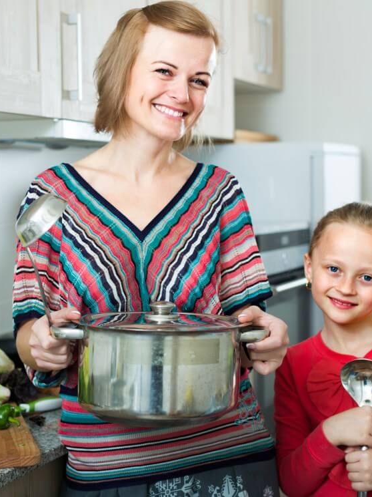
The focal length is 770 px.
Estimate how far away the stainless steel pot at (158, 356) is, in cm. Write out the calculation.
Opposite edges: (51, 332), (267, 332)
Actual size ≈ 24.1 cm
Size in the image = 267 - 51 = 216 px
Depth = focal length · actual size / size in the image = 770 · 24.1 / 216 = 85.9 cm
